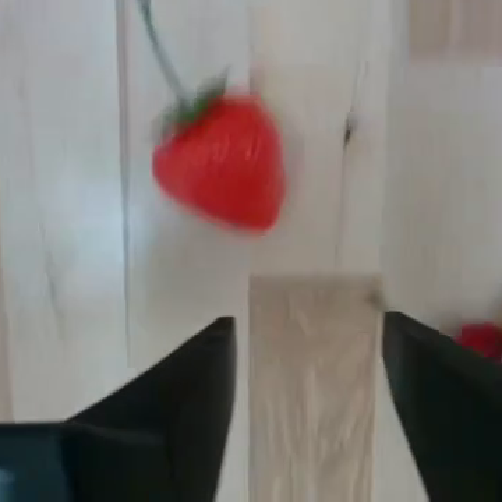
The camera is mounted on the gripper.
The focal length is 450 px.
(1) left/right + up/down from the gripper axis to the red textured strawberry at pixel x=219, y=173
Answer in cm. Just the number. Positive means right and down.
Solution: -2.3, -3.3
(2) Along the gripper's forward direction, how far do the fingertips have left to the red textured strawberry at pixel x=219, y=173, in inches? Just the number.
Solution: 1.3
